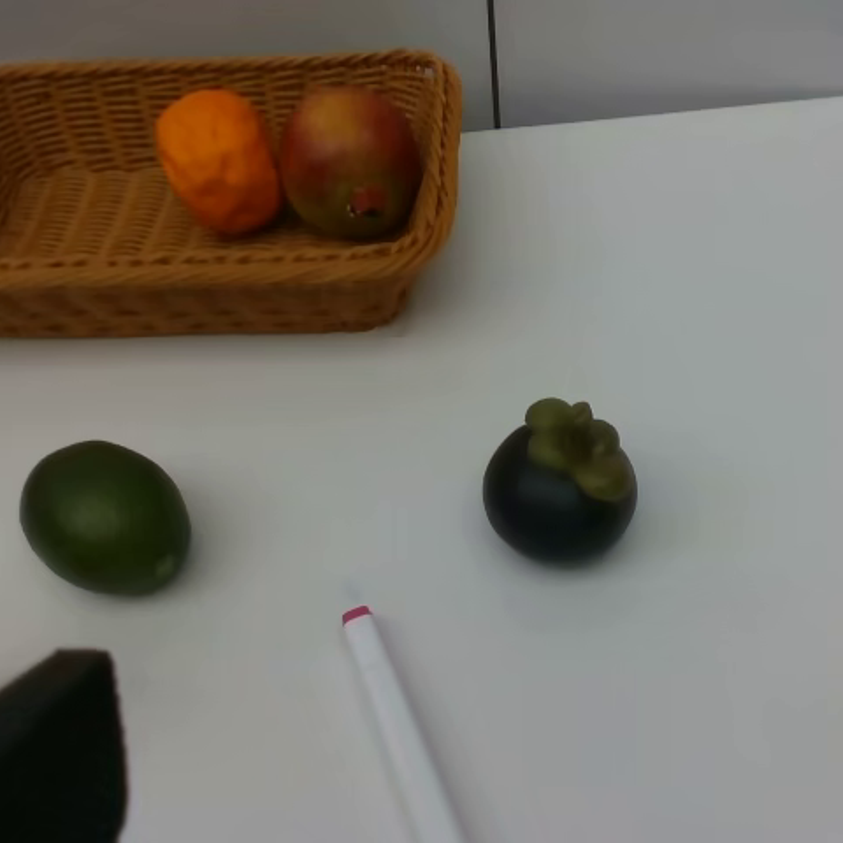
- Is the round mangosteen at <561, 494> less than 20 centimetres away from the gripper tips or not? Answer yes or no.
= No
- Need the left-right offset of the marker at <399, 712> wrt the fingertips. Report lengths in centimeters. Digits only. Count left as positive.
= 3.5
- Is the marker at <399, 712> still farther away than 10 centimetres along the line the tool tip is pointing? Answer yes or no.
= Yes
- From the gripper's perspective, how far above or below its aim is the marker at <399, 712> in centimeters? Digits only. Positive means up.
= -16.8
